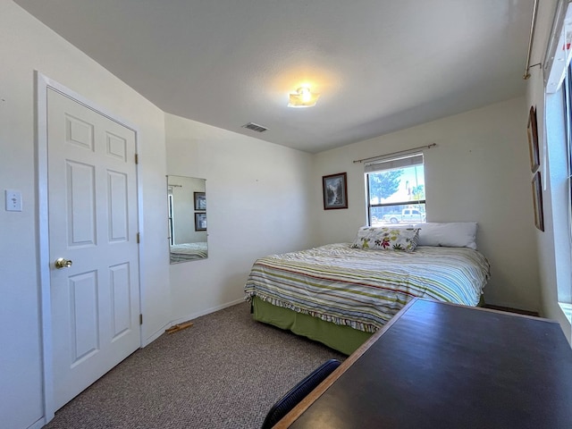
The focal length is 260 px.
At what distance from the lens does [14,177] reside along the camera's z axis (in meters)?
1.41

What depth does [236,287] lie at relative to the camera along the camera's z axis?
3.52 m

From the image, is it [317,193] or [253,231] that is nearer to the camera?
[253,231]

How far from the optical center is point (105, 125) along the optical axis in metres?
2.06

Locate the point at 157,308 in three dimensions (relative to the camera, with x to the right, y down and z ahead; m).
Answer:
(-1.28, 0.94, 2.60)

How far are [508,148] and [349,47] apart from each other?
2348 mm

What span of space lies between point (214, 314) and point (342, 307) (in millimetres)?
1817

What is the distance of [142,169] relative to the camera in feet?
8.15

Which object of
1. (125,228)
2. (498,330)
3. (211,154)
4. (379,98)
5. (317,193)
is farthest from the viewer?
(317,193)

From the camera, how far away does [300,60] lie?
2023 mm

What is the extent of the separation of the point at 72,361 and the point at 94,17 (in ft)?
7.11

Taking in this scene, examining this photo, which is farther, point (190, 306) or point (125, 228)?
point (190, 306)

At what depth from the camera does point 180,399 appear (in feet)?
5.41

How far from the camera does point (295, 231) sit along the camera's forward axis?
4.44m

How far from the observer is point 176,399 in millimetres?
1653

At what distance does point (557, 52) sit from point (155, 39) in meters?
2.25

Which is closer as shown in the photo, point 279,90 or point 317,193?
point 279,90

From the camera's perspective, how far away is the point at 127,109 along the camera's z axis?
2.32 m

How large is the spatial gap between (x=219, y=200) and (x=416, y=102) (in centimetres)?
257

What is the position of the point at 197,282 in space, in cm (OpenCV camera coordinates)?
(-105, 82, 310)

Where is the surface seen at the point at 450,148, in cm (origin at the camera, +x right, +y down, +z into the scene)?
(210, -84, 330)

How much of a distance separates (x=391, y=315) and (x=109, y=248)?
7.09ft

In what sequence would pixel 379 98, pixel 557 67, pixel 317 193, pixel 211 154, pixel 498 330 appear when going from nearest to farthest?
1. pixel 498 330
2. pixel 557 67
3. pixel 379 98
4. pixel 211 154
5. pixel 317 193
